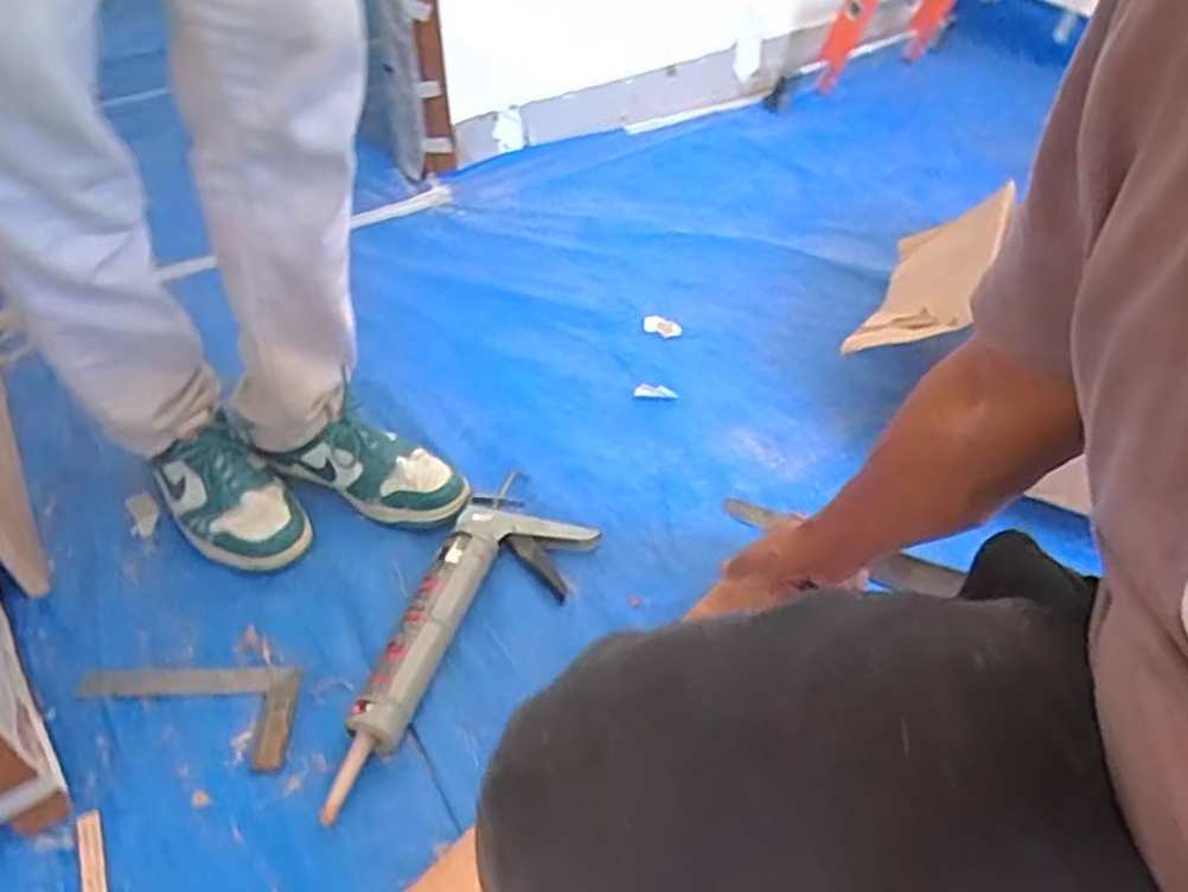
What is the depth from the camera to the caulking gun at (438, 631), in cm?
82.5
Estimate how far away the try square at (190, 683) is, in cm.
78.0
